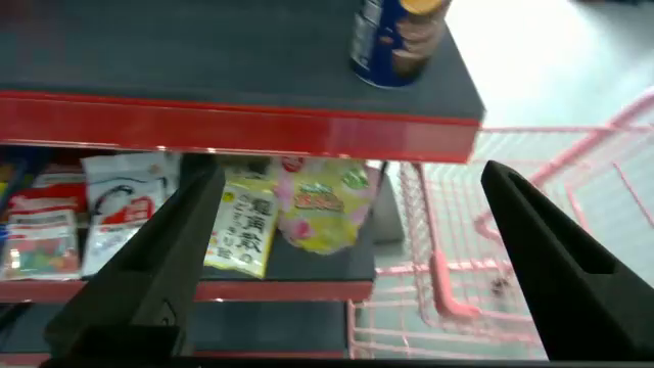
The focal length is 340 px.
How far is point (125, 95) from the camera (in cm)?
24.5
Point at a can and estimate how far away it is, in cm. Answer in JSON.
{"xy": [399, 25], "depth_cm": 23.1}
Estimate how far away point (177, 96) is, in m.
0.248
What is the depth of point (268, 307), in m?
0.941
